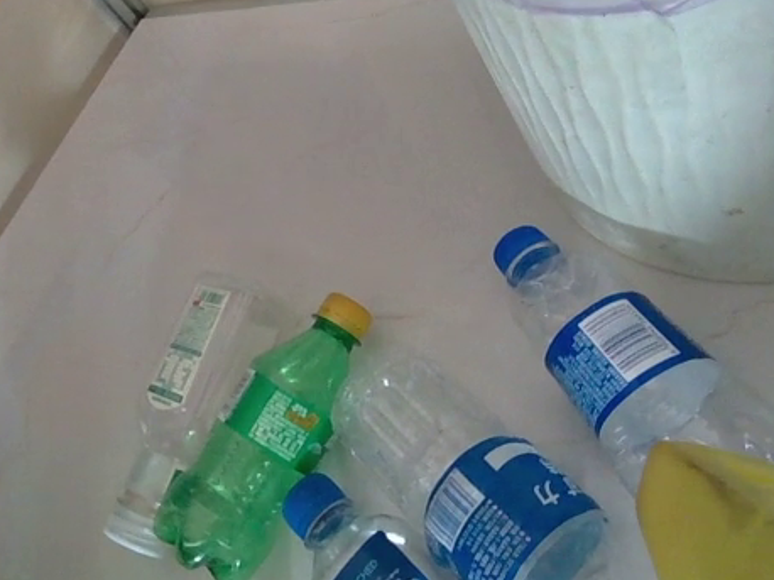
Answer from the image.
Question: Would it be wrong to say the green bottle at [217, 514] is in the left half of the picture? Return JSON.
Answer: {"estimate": "no"}

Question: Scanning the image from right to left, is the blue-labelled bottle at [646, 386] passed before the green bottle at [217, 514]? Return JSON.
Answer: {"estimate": "yes"}

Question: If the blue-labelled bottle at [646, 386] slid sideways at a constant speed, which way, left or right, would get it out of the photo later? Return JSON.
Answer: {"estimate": "left"}

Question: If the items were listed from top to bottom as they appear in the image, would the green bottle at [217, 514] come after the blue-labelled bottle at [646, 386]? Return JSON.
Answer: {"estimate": "yes"}

